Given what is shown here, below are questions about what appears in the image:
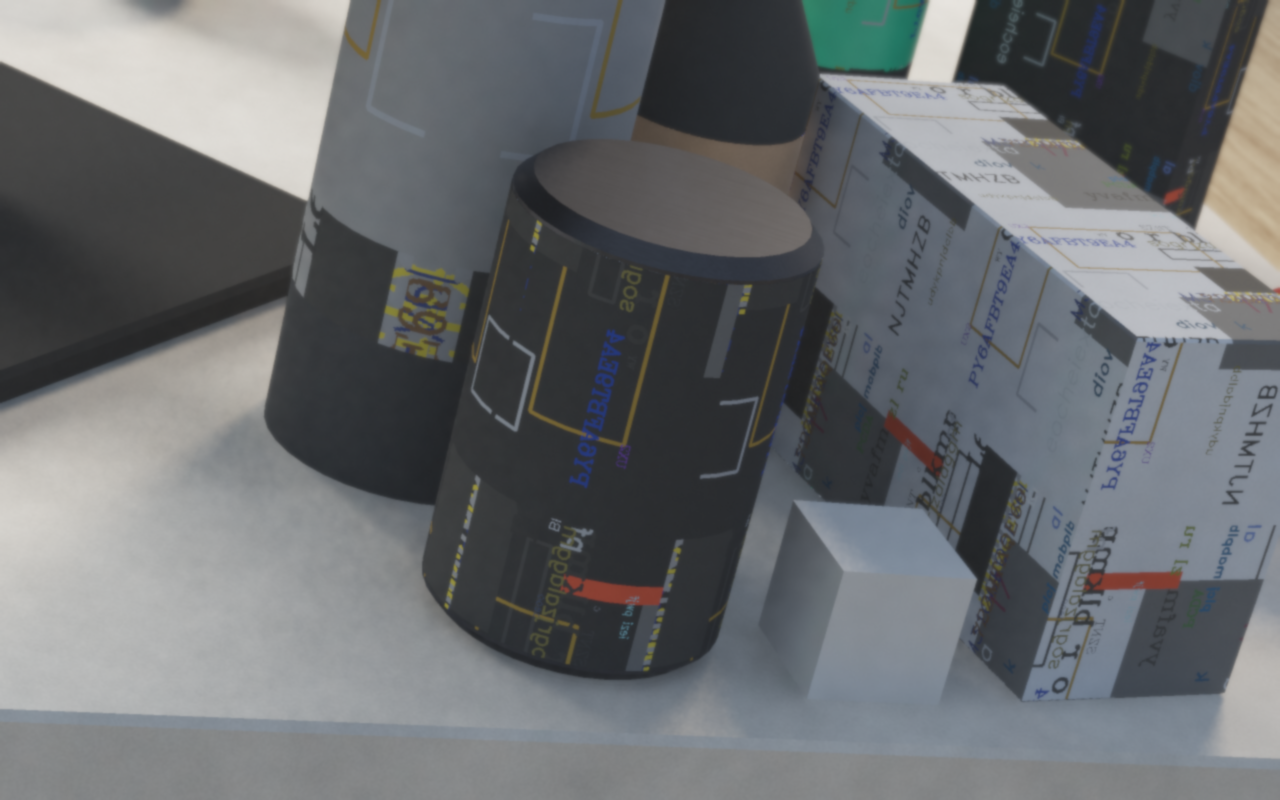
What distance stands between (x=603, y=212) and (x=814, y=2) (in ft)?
1.242

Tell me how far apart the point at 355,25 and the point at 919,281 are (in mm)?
161

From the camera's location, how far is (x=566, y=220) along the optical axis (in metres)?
0.780

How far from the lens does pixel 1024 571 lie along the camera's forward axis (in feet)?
2.815

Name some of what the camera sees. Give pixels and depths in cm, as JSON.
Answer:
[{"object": "box", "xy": [1038, 386], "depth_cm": 85.4}]

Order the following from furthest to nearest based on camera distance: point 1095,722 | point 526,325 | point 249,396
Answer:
point 249,396
point 1095,722
point 526,325

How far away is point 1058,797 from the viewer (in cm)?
84.6

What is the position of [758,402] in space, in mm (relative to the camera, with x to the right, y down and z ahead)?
(27, 1, 800)

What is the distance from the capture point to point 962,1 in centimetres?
141.2

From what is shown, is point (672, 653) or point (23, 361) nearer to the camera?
point (672, 653)

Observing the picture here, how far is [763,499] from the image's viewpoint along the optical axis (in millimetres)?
932

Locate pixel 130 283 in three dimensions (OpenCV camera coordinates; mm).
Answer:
(-137, -31, 938)

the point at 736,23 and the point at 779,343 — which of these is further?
the point at 736,23

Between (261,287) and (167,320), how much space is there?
0.043m

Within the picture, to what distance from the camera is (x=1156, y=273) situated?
864mm

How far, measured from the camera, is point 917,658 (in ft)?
2.754

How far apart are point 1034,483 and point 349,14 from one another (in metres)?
0.204

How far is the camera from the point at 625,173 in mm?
811
